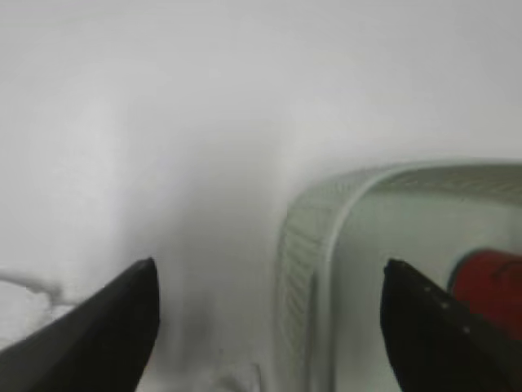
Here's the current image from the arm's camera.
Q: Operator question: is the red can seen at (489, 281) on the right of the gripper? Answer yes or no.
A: Yes.
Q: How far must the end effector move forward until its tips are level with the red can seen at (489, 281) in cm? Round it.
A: That'd be 10 centimetres.
